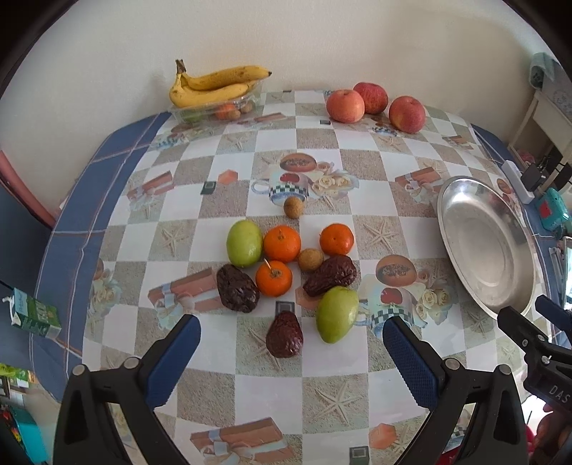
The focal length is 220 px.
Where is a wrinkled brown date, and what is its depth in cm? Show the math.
Pixel: (338, 270)
Edge pixels: (305, 282), (354, 266)
Span in the image = √((354 - 305)² + (282 - 266)²) = 52 px
True span ≈ 5.0 cm
Distance = focal length × true span / span in the image = 220 × 5.0 / 52 = 21.2 cm
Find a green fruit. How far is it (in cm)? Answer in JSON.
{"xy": [336, 313], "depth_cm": 18.2}
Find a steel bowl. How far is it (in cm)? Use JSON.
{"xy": [471, 215], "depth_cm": 26.1}
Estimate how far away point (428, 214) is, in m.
0.265
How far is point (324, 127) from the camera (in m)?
0.345
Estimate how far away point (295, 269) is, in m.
0.237
